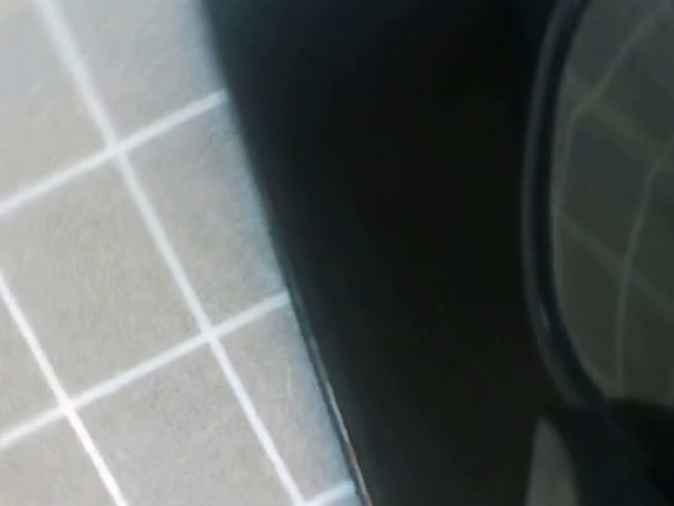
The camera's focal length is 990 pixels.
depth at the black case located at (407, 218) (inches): 9
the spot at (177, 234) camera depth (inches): 9
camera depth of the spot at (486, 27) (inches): 9
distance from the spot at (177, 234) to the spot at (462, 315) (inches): 3
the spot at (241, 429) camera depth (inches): 9
